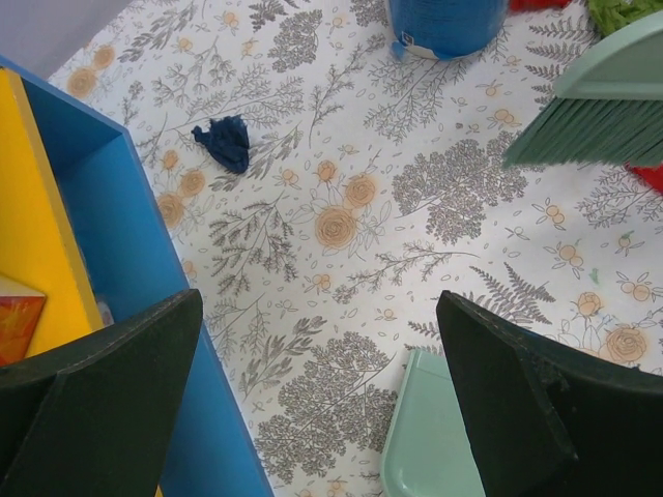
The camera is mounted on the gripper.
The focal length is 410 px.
Depth of the spot at (358, 342) from the viewer? Roughly is fine. -> It's about 36 cm away.
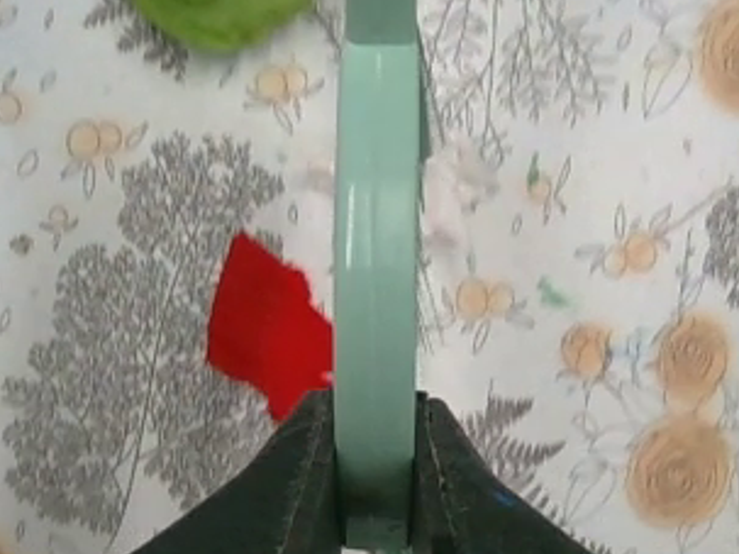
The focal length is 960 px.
Depth of the spot at (647, 215) from the viewer? Roughly is fine. -> It's about 32 cm away.
